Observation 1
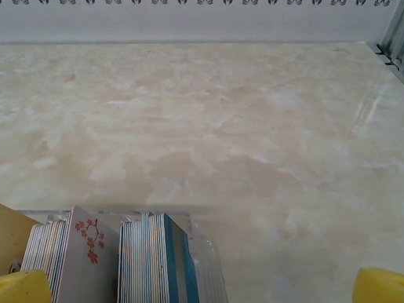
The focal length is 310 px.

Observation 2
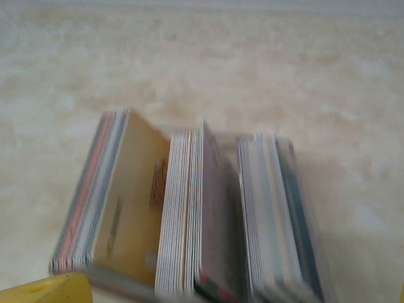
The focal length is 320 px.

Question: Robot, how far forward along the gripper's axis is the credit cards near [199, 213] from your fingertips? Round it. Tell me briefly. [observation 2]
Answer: 4 centimetres along the approach axis.

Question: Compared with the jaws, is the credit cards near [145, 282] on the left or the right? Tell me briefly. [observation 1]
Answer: left

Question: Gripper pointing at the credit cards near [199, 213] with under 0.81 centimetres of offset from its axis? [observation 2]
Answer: No.

